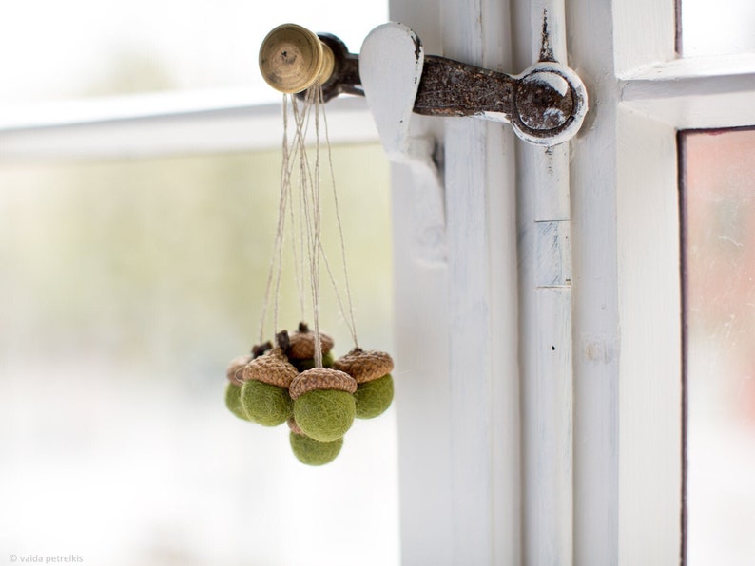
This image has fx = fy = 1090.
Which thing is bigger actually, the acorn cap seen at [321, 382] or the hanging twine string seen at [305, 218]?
The hanging twine string
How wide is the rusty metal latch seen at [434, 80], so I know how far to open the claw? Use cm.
Around 2.6 cm
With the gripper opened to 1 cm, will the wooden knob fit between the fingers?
No
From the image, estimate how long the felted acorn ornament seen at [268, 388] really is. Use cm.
Around 2.6 cm
